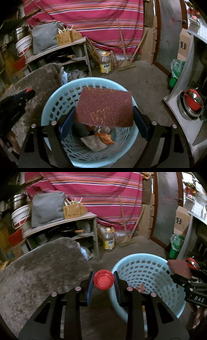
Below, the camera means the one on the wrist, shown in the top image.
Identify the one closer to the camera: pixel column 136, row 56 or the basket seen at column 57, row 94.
the basket seen at column 57, row 94
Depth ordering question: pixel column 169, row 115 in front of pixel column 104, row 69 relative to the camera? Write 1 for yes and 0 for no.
1
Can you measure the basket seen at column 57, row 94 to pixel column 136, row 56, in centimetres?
145.5 cm
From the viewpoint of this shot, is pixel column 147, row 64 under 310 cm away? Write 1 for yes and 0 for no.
1
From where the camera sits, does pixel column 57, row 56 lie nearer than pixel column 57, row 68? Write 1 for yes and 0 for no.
0
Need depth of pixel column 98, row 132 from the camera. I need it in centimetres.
29.3 cm
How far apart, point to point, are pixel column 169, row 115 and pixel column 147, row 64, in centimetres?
101.2 cm
